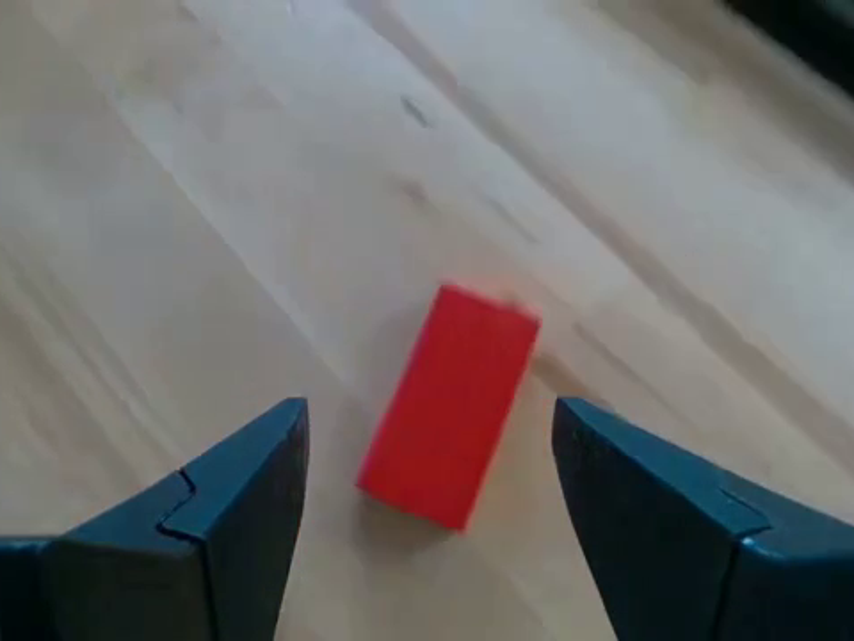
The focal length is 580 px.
Check whether the red block measures more than 2 inches from side to side.
no

From this vantage point, how far off is the red block? In inches, please.
6.0

